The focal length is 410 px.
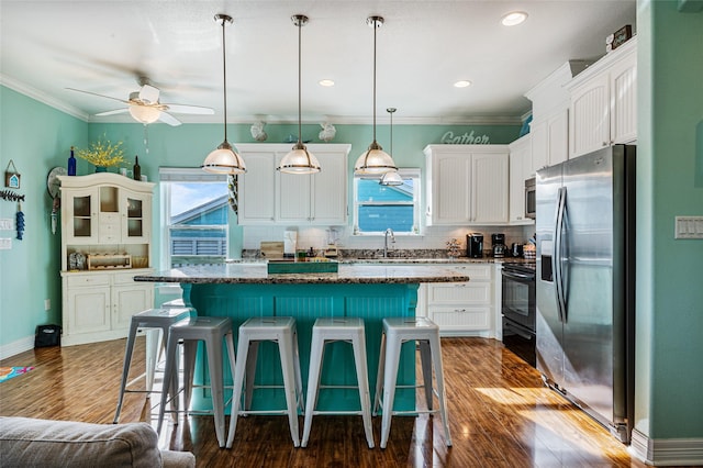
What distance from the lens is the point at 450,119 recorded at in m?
5.49

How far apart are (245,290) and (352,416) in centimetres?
110

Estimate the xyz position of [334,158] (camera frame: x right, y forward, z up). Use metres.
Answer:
(-0.22, 5.17, 0.95)

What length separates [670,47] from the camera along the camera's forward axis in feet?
7.26

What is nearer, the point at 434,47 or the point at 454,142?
the point at 434,47

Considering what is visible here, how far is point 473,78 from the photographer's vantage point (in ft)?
13.4

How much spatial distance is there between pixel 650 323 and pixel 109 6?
3.89 m

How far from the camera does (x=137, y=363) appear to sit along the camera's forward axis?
12.6ft

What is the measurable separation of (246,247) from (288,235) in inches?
24.5

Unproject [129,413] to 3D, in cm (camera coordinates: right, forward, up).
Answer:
(-151, 277, -122)

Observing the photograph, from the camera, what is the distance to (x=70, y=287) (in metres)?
4.50

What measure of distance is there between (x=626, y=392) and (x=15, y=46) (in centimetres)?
517

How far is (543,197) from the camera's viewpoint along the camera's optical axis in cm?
324

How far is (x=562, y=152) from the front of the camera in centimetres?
372

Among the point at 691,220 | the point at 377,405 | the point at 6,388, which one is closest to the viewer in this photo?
the point at 691,220

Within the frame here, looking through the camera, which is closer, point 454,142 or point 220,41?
point 220,41

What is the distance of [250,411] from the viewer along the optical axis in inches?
106

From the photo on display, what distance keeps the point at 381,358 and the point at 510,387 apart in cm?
135

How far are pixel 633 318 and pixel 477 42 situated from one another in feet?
7.61

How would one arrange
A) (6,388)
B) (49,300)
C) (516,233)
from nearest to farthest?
1. (6,388)
2. (49,300)
3. (516,233)

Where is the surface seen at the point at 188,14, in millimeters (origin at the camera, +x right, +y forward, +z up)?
(-1143, 2855, 1536)

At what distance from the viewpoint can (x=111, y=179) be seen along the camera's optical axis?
479cm
